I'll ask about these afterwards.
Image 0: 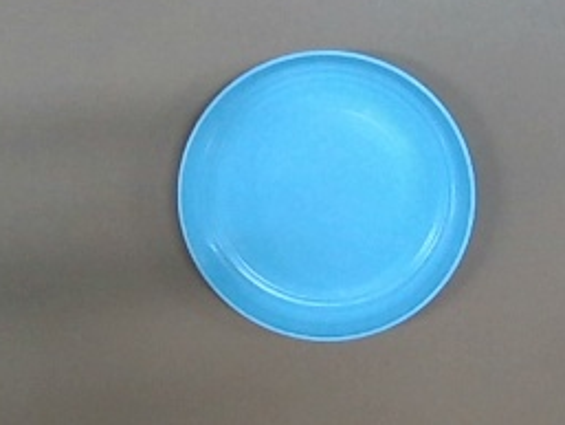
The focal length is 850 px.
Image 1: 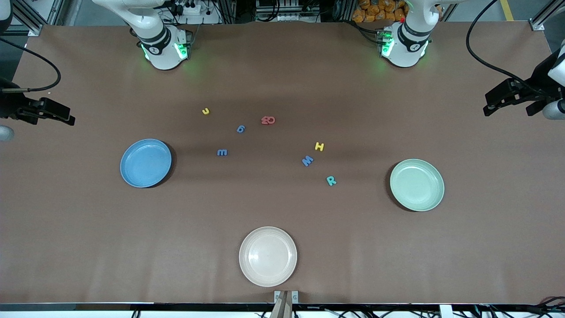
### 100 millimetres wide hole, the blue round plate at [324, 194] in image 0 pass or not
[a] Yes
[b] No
[b] No

